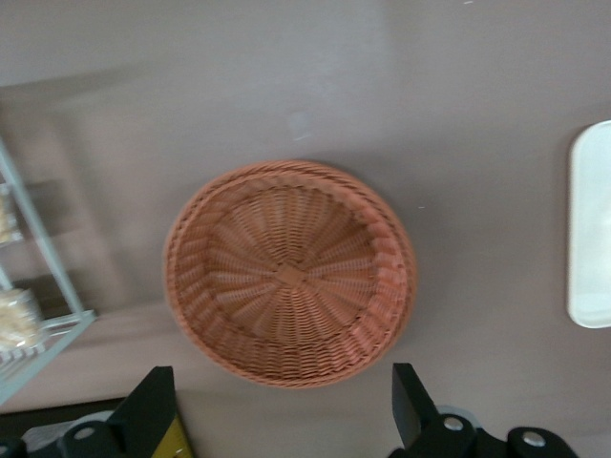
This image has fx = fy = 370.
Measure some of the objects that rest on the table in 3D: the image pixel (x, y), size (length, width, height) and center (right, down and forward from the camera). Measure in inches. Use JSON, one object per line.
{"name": "brown wicker basket", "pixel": [283, 273], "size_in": [11.2, 11.1, 2.3], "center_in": [-0.7, 2.3, 18.1]}

